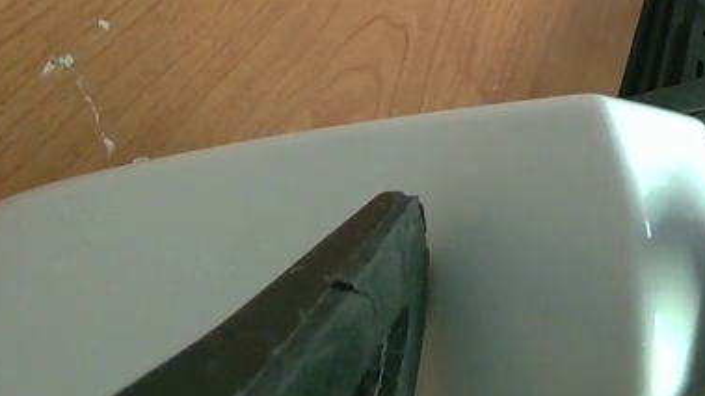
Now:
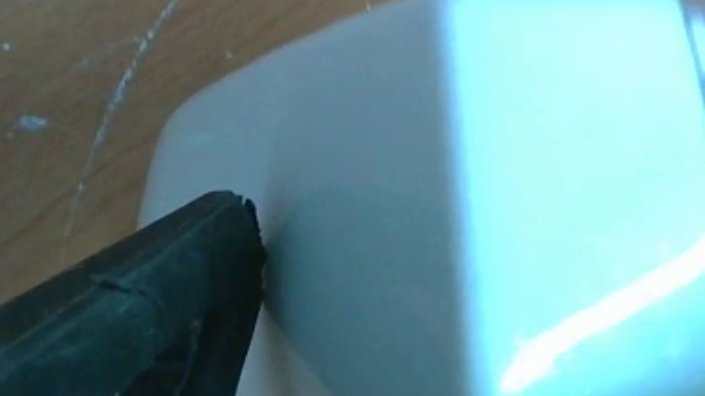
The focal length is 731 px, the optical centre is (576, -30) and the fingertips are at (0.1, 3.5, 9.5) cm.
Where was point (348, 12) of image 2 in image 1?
[66, 112]
